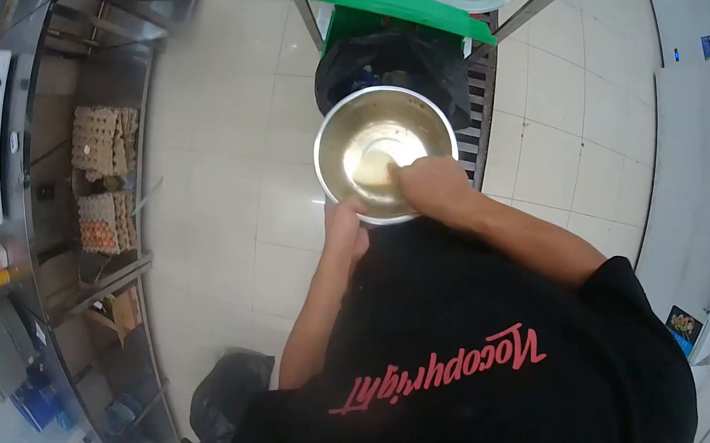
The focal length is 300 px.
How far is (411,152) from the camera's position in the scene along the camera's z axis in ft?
1.81

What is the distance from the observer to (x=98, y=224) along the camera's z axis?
1.10 m

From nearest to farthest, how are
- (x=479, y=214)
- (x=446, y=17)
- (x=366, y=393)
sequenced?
(x=366, y=393), (x=479, y=214), (x=446, y=17)

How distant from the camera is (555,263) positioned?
11.17 inches

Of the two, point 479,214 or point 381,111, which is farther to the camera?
point 381,111

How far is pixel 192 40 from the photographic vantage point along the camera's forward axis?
45.24 inches

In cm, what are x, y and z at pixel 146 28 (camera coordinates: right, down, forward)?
(-102.1, -94.2, 99.8)

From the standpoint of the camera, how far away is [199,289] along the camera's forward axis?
1.54 meters

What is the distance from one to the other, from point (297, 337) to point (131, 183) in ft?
4.93

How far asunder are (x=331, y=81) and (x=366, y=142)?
0.30 metres

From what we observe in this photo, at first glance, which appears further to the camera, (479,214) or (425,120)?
(425,120)

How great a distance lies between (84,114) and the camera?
3.095 feet

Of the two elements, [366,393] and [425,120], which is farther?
[425,120]

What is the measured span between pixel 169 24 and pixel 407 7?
1.34m

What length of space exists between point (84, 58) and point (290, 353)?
2197 millimetres

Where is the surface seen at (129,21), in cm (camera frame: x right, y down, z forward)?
(-109.7, -96.8, 92.3)

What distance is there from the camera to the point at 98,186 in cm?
118.9

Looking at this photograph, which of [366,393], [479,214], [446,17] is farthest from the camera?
[446,17]

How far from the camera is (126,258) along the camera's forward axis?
1256 millimetres

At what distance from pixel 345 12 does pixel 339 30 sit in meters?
0.06

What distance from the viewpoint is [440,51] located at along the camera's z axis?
0.72 meters

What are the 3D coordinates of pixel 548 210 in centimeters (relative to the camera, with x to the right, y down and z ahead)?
(101.0, -4.3, 134.6)

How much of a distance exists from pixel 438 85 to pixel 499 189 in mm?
776
